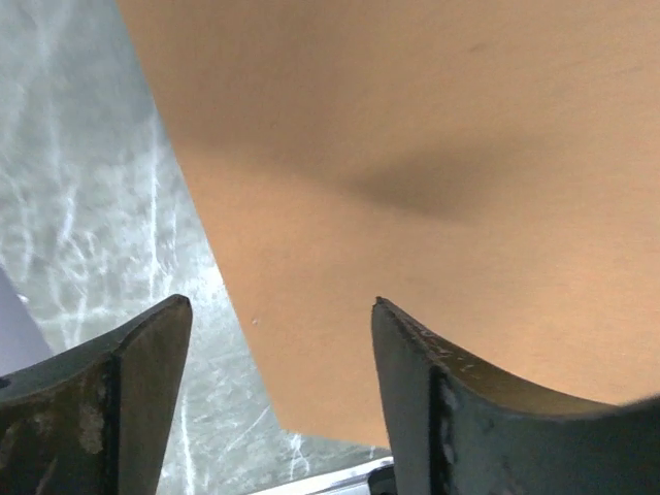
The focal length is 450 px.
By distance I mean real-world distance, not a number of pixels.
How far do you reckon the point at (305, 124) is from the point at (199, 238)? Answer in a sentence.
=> Measured point to point, the point at (305, 124) and the point at (199, 238) are 10.5 centimeters apart.
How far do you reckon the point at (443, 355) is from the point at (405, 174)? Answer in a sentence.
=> Measured point to point, the point at (443, 355) and the point at (405, 174) are 10.2 centimeters apart.
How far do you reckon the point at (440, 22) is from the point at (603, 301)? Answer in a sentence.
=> Measured point to point, the point at (440, 22) and the point at (603, 301) are 11.9 centimeters apart.
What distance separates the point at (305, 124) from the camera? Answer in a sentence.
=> In this image, the depth of the point at (305, 124) is roughly 18.5 centimeters.
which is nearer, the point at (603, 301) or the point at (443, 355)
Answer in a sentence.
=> Of the point at (603, 301) and the point at (443, 355), the camera is closer to the point at (443, 355).
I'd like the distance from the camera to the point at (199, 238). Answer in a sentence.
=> The scene depth at the point at (199, 238) is 25.3 centimeters.
